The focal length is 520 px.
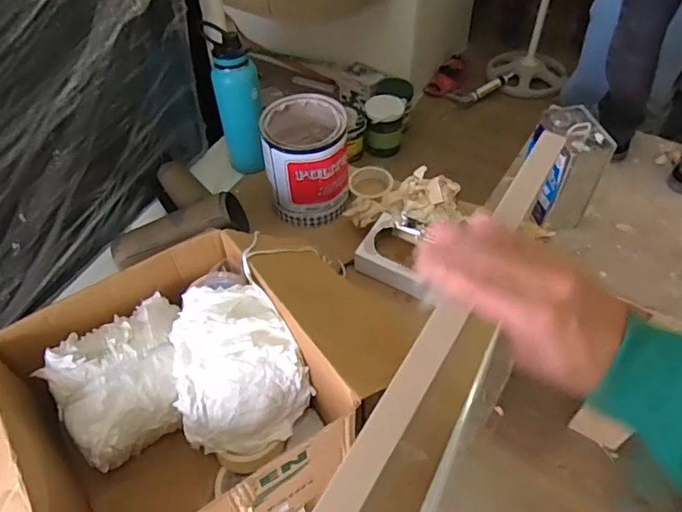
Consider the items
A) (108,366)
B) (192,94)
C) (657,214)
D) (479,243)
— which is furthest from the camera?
(657,214)

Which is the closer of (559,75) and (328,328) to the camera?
(328,328)

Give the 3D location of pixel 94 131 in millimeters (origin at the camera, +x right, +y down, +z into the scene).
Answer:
(-418, -210, 886)

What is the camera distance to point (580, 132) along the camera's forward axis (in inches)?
42.72

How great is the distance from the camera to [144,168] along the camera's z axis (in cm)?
105.0

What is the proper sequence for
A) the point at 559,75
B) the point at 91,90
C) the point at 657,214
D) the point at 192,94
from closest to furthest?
the point at 91,90 → the point at 192,94 → the point at 657,214 → the point at 559,75

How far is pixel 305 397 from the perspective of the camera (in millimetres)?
733

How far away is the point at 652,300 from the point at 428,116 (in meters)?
1.49

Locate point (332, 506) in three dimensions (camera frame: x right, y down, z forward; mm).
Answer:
(-5, 132, 276)

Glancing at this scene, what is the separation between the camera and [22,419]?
627 millimetres

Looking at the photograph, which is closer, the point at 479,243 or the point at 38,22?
the point at 479,243

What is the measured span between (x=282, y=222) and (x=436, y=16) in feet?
5.89

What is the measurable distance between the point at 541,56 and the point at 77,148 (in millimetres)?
2298

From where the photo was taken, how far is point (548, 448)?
146.5cm

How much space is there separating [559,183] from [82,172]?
0.94 metres

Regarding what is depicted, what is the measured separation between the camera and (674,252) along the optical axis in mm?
1205

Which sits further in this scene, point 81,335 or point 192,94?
point 192,94

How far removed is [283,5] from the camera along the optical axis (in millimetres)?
2051

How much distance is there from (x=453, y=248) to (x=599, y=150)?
858mm

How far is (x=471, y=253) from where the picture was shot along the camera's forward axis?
14.09 inches

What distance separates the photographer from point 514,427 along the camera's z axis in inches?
58.48

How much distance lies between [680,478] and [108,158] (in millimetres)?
943

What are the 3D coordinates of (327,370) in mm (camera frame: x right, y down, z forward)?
(-16, 141, 644)
